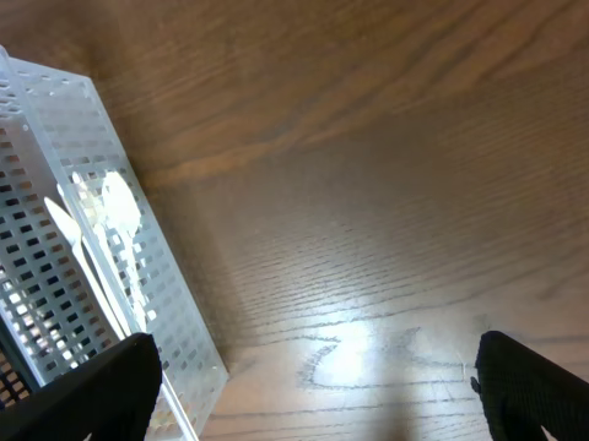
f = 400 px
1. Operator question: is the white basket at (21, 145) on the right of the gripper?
Nope
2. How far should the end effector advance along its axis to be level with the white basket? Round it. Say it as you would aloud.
Thirty centimetres
